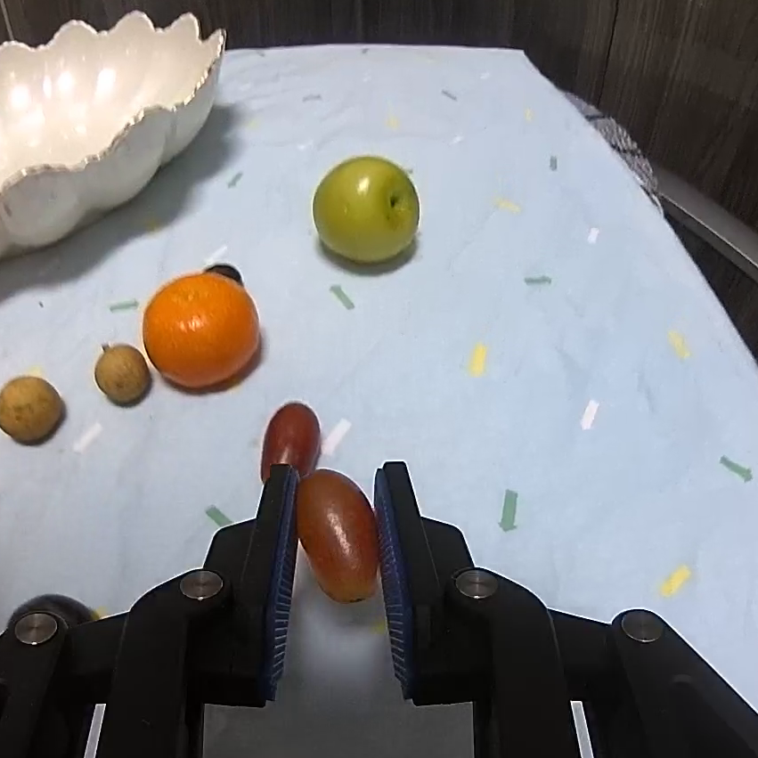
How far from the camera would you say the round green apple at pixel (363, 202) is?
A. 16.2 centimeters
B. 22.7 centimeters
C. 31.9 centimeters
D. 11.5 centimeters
B.

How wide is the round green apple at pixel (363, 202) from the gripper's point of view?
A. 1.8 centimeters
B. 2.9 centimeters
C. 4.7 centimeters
C.

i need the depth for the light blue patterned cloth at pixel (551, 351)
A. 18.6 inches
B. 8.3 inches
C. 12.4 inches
B.

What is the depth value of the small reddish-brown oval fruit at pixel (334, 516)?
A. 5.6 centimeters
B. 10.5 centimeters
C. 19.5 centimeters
B.

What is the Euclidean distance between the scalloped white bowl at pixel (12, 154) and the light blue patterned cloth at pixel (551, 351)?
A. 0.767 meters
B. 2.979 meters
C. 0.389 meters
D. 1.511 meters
C.

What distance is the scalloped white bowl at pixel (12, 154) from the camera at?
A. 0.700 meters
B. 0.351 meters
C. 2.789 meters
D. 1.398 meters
B.

